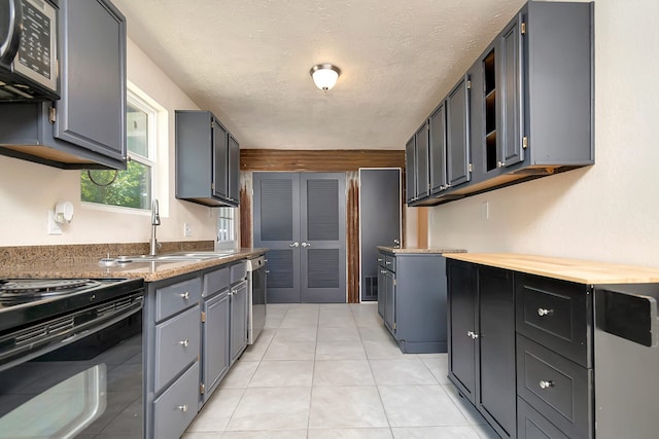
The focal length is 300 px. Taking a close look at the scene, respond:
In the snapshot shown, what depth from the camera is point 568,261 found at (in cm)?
146

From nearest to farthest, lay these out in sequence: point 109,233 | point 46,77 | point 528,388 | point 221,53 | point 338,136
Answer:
1. point 46,77
2. point 528,388
3. point 109,233
4. point 221,53
5. point 338,136

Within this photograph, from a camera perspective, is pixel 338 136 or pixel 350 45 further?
pixel 338 136

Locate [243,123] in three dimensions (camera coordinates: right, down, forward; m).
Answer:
(-1.03, -1.15, 3.64)

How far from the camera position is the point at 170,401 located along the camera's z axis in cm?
138

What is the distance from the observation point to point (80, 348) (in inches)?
35.6

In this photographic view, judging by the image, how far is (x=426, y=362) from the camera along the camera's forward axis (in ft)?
8.26

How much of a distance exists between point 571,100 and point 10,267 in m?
2.64

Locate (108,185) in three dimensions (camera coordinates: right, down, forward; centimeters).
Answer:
(-137, -21, 187)

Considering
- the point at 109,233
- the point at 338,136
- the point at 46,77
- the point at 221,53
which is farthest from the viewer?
the point at 338,136

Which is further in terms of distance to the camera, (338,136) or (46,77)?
(338,136)

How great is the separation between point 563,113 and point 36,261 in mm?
2575

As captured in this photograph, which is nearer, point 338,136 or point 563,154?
point 563,154

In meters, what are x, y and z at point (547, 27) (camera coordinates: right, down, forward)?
(1.05, -0.93, 1.46)

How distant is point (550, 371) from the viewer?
1.11 metres

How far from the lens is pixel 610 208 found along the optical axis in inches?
55.1

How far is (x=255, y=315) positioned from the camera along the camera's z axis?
2865 millimetres

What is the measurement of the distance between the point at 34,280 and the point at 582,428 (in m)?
1.95

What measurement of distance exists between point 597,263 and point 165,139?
2974mm

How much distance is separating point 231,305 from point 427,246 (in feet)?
10.2

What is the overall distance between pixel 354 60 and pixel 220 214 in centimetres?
282

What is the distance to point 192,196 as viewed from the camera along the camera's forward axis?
2719 mm

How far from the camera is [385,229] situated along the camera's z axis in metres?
4.78
